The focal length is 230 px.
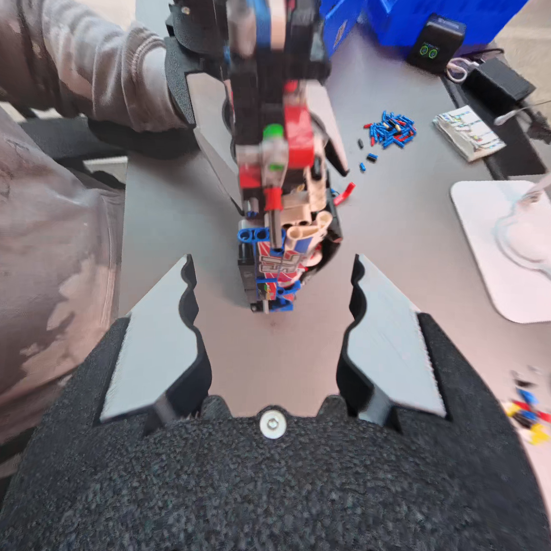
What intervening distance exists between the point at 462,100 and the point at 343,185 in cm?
33.6

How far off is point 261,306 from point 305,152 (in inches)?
7.97

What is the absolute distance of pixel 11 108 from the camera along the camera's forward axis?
1.903 feet

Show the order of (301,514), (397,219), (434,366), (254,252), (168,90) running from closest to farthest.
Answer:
(301,514) < (434,366) < (254,252) < (168,90) < (397,219)

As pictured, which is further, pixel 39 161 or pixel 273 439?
pixel 39 161

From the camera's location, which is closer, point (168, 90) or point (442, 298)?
point (168, 90)

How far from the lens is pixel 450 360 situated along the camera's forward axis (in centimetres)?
7.1

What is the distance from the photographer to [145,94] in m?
0.259

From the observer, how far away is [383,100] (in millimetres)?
425

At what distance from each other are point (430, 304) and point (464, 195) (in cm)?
20.0

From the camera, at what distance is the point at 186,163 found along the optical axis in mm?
343

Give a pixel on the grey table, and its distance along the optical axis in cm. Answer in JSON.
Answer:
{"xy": [167, 238], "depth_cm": 30.3}

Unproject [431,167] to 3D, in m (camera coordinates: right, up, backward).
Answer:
(0.259, 0.179, -0.384)

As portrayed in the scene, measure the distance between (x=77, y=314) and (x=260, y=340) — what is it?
19.2 centimetres

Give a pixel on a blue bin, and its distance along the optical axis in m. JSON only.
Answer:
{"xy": [417, 21], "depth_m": 0.440}

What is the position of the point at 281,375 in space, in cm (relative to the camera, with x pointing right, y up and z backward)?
(0.7, -11.4, -26.2)

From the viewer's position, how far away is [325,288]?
0.301 meters

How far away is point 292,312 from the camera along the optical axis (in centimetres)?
28.6

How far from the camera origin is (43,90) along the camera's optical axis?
0.286 m
